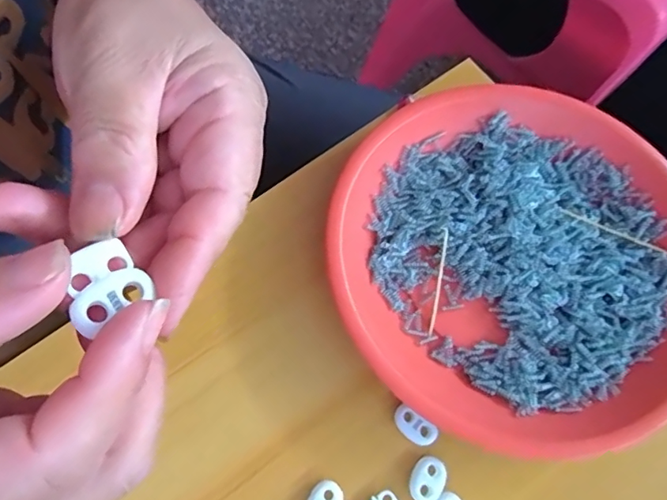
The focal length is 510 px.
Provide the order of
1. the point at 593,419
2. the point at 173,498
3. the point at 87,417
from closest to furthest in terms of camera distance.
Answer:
the point at 87,417 < the point at 173,498 < the point at 593,419

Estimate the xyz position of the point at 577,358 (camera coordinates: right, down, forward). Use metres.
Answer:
(0.120, 0.055, 0.283)

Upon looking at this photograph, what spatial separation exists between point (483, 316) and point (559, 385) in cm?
4.8

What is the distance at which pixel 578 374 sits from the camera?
27.9 centimetres

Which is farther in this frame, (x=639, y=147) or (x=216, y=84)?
(x=639, y=147)

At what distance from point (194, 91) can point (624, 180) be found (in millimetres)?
257

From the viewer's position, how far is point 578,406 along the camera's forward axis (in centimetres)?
27.3

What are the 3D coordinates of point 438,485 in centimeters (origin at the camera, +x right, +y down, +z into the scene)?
(4.8, 11.4, 25.7)

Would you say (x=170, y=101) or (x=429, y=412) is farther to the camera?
(x=429, y=412)

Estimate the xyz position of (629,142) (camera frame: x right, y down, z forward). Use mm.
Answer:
(157, -58, 313)

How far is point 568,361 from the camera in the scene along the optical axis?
0.282 metres

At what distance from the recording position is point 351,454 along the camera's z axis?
25.8 cm

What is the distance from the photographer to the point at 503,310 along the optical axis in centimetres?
29.1

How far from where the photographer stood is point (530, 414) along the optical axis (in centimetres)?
26.7

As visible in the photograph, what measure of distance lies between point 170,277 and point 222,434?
152 millimetres

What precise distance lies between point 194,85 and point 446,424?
0.191 meters

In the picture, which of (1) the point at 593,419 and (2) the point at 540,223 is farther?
(2) the point at 540,223

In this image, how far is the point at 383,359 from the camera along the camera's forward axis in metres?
0.255

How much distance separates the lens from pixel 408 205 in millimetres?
299

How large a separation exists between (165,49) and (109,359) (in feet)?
0.301

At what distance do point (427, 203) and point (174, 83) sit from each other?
0.185 metres

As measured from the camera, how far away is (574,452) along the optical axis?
252mm

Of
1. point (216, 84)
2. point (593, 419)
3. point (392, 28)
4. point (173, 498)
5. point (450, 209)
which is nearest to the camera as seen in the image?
point (216, 84)
